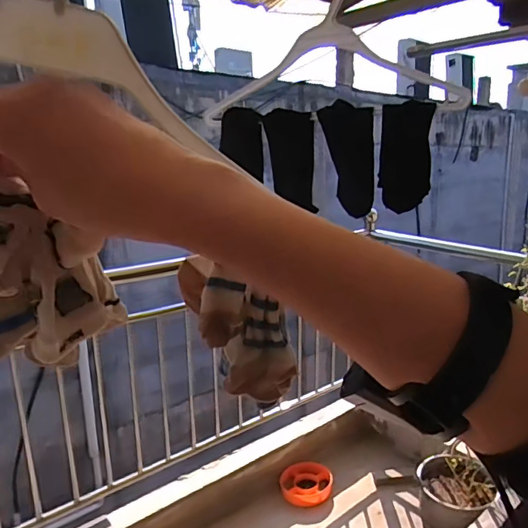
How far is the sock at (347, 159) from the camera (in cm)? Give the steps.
Edges: (345, 101), (347, 214)
Actual size ≈ 16.0 cm
Size in the image = √((347 − 345)² + (214 − 101)²) = 113 px
Focal length ≈ 470 px
Depth = focal length × actual size / size in the image = 470 × 16.0 / 113 = 66.5 cm
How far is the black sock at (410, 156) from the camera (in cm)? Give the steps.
Edges: (410, 100), (401, 213)
Actual size ≈ 15.5 cm
Size in the image = √((410 − 401)² + (213 − 100)²) = 113 px
Depth = focal length × actual size / size in the image = 470 × 15.5 / 113 = 64.5 cm
